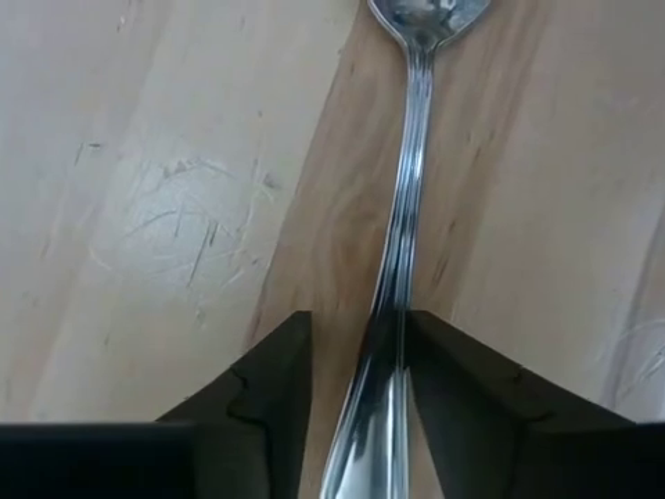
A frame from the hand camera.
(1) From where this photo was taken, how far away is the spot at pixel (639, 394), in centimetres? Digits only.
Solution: 10.7
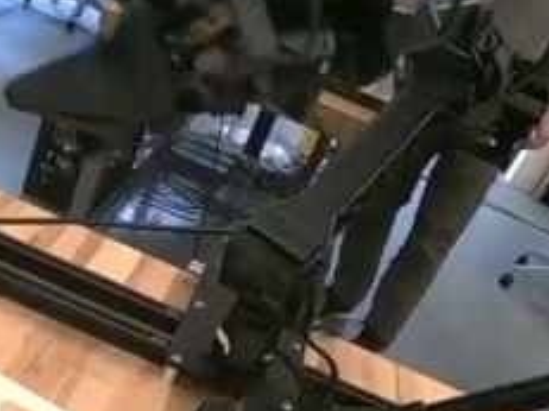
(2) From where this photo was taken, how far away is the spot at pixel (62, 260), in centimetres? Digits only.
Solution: 75.3
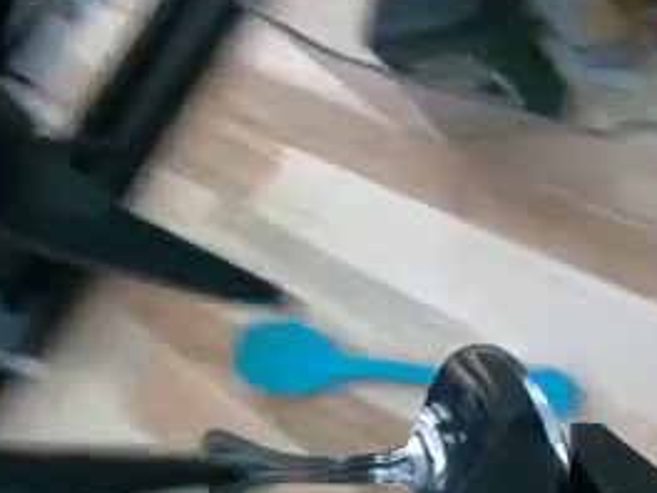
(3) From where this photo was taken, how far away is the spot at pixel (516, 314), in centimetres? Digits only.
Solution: 34.5
